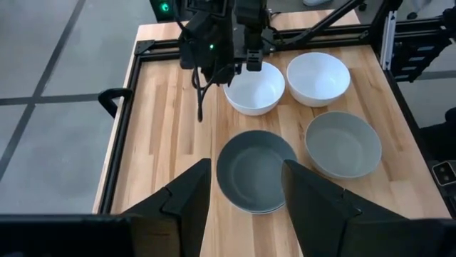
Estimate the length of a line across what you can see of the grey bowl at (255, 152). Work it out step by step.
Real span ≈ 16.7 cm
Opposite edges: (243, 210), (264, 131)
Span in the image = √((264 − 243)² + (210 − 131)²) = 82 px
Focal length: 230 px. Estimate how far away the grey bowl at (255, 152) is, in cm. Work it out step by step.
Depth = focal length × real span ÷ span in the image = 230 × 16.7 ÷ 82 = 46.8 cm
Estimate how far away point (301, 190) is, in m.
0.08
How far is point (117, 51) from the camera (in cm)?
212.2
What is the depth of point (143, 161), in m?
0.58
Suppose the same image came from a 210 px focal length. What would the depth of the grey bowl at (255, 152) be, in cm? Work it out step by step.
Depth = focal length × real span ÷ span in the image = 210 × 16.7 ÷ 82 = 42.8 cm
